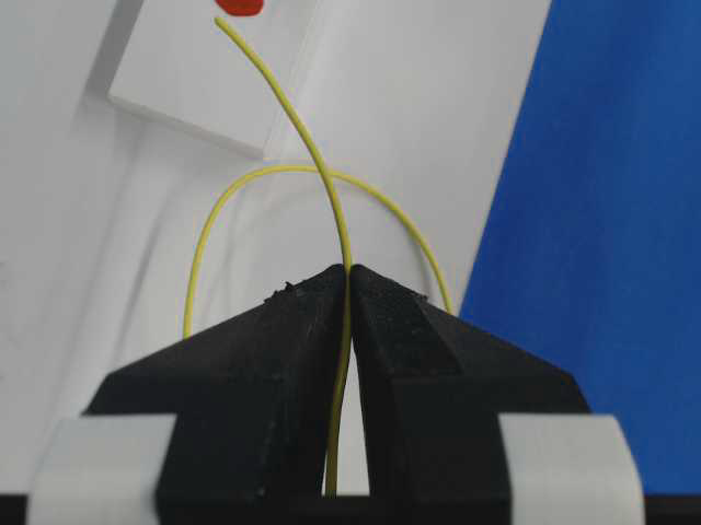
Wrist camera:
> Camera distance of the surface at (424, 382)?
I'd say 7.6 cm.
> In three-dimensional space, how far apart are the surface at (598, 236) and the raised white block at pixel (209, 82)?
I'd say 16.3 cm.
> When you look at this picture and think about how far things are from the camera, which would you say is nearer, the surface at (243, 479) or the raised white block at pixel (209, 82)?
That would be the surface at (243, 479).
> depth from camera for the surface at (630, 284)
I'd estimate 28.2 cm.
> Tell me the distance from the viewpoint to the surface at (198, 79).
Close to 23.2 cm.
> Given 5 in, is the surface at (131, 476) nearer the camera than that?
Yes
